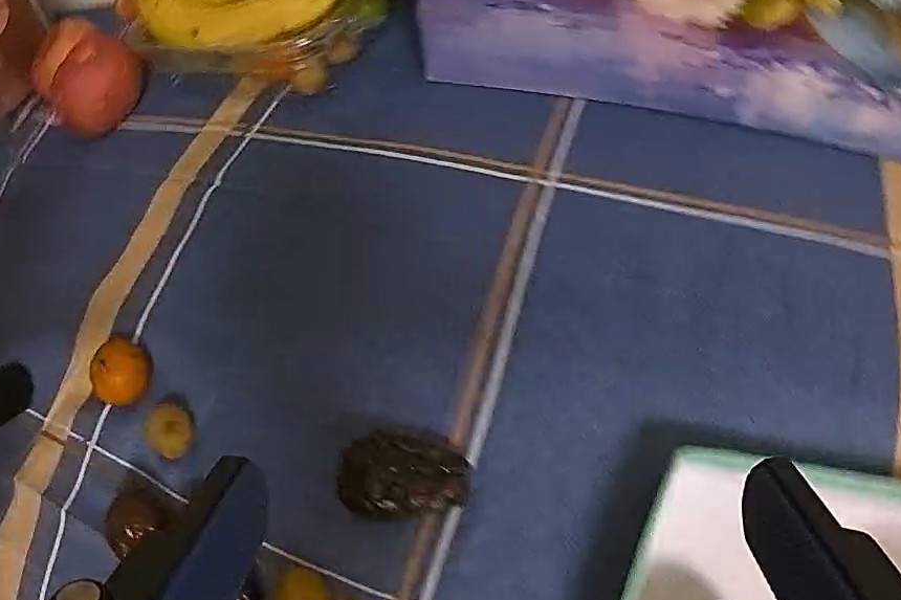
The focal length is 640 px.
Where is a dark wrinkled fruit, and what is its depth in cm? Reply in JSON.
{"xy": [395, 473], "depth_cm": 25.3}
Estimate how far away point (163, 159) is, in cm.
39.6
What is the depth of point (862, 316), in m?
0.286
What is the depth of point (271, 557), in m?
0.261
